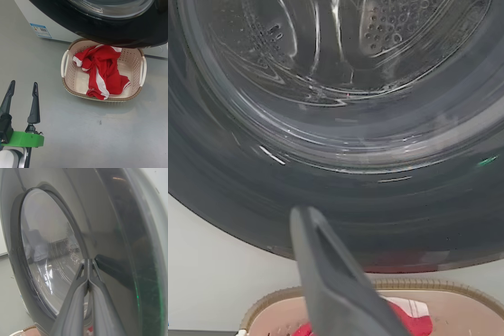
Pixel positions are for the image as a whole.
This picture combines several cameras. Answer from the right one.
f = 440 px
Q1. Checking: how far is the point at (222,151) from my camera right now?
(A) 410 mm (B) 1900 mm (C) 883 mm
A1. (A) 410 mm

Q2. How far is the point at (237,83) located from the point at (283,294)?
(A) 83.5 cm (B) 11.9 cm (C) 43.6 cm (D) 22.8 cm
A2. (D) 22.8 cm

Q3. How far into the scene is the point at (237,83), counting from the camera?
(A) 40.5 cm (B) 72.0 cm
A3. (A) 40.5 cm

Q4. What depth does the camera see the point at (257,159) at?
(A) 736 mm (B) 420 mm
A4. (B) 420 mm

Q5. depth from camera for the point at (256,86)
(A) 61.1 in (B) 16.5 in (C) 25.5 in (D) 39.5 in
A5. (B) 16.5 in

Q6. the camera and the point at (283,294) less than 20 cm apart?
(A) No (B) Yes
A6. (A) No

